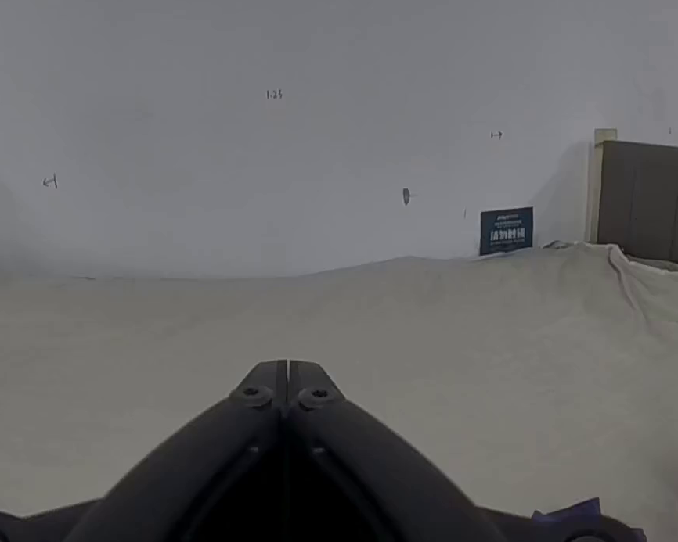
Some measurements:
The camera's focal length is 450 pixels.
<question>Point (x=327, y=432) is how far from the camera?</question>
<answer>8.7 cm</answer>
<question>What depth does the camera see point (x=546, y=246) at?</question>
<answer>121.7 cm</answer>
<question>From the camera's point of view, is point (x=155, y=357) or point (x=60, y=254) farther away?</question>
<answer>point (x=60, y=254)</answer>
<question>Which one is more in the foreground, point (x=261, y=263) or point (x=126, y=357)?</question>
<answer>point (x=126, y=357)</answer>
